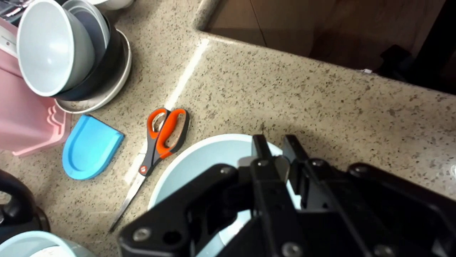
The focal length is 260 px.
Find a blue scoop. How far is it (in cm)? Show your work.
Pixel: (94, 140)
Edge pixels: (73, 178), (103, 123)
Apparent size = sqrt((103 - 73)^2 + (178 - 123)^2) = 63 px
True size ≈ 10.3 cm
Depth = focal length * true size / apparent size = 260 * 10.3 / 63 = 42.5 cm
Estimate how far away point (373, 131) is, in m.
0.31
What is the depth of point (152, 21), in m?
0.51
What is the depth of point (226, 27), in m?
0.58
